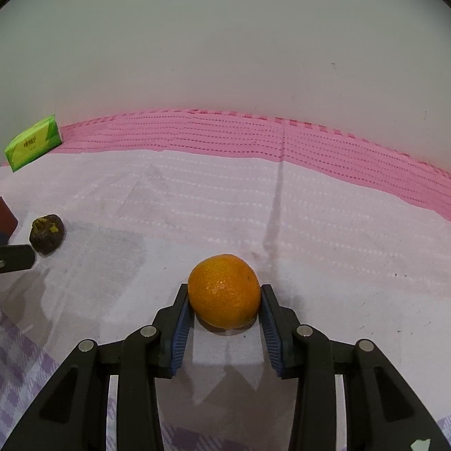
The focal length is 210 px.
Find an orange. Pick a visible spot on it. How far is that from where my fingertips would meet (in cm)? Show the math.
Where the fingertips would meet: at (227, 294), depth ≈ 12.9 cm
Orange: at (223, 285), depth ≈ 9.6 cm
Forward = object depth - fingertip depth = 9.6 - 12.9 = -3.3 cm
Right of the fingertips ≈ -0.2 cm
Down from the fingertips ≈ -1.4 cm
Distance = √(forward² + right² + down²) = √((-3.3)² + (-0.2)² + (-1.4)²) = 3.6 cm
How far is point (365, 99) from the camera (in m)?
0.242
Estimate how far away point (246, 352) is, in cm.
10.3
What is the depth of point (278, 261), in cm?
13.8
